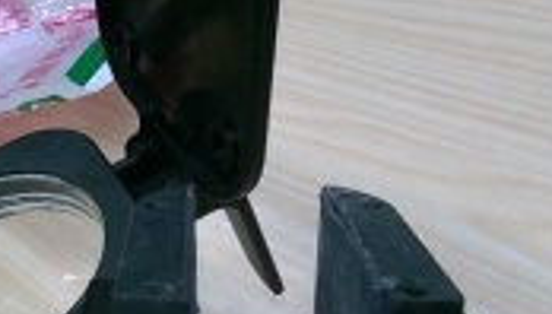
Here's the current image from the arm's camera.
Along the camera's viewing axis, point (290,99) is 0.306 m out.
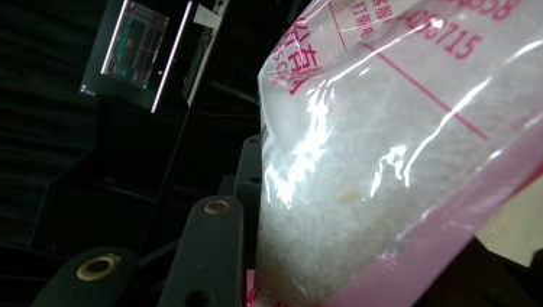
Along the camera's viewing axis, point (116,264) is 0.061 m out.
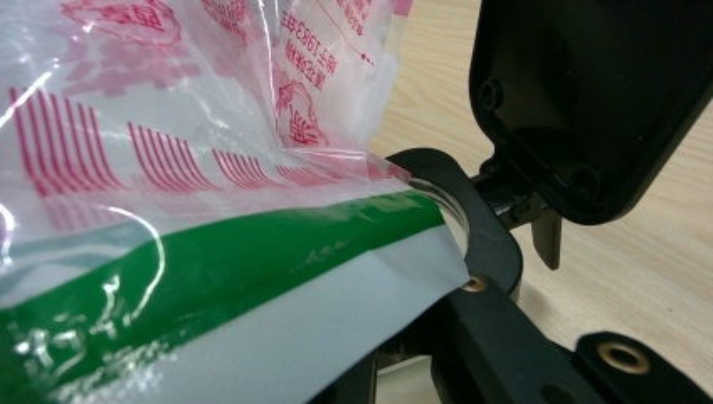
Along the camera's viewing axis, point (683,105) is 0.067 m out.
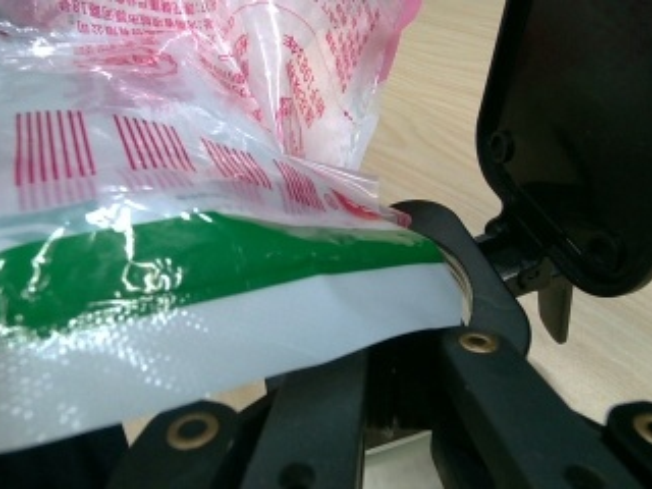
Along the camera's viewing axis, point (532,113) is 0.121 m out.
